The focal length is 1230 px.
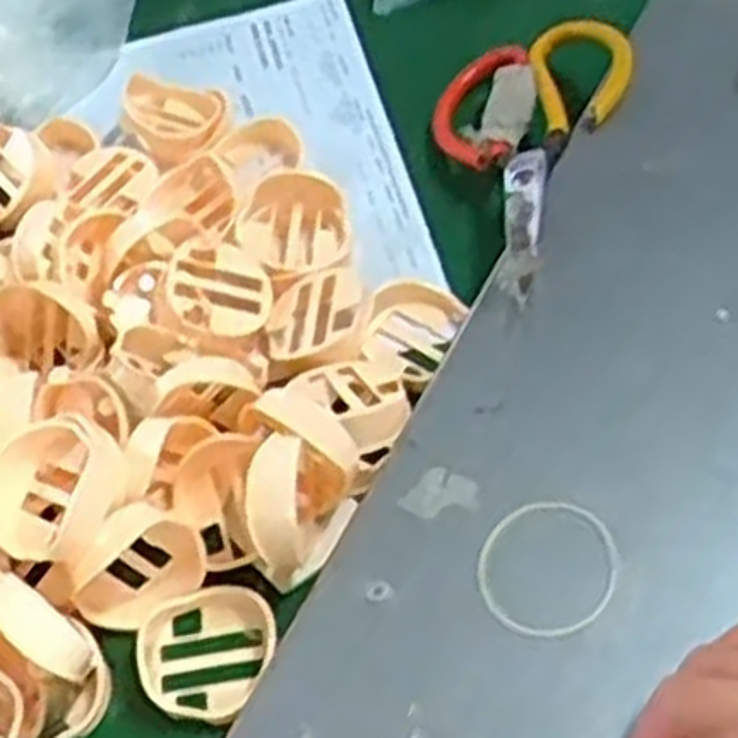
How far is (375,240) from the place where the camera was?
64.5cm

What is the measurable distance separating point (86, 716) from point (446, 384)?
203mm

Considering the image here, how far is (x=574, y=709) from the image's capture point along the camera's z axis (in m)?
0.449

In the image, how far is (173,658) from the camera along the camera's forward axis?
0.504 metres

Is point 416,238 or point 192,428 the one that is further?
point 416,238

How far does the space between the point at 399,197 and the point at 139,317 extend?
0.514 ft

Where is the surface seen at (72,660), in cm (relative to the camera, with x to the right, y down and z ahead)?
(-11.3, 11.1, 46.3)

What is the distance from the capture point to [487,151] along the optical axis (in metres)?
0.633

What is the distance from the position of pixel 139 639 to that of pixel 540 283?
0.767 ft

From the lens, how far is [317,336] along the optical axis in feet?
1.908

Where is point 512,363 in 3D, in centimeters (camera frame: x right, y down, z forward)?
(6.3, -0.2, 54.0)

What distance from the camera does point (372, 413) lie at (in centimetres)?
52.8

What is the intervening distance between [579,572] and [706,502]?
61mm

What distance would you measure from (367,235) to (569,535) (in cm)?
22.5

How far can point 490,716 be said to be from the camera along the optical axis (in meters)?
0.449

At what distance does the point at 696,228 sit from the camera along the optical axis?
56.2 cm

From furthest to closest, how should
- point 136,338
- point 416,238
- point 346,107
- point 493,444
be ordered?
1. point 346,107
2. point 416,238
3. point 136,338
4. point 493,444

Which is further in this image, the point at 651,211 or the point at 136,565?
the point at 651,211

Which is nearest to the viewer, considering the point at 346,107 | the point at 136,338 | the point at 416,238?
the point at 136,338

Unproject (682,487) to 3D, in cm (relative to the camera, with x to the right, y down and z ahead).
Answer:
(12.5, 4.7, 49.8)

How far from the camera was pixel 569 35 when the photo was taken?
66.0 centimetres

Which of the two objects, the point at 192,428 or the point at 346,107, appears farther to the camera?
the point at 346,107

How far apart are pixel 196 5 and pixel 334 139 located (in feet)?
0.643
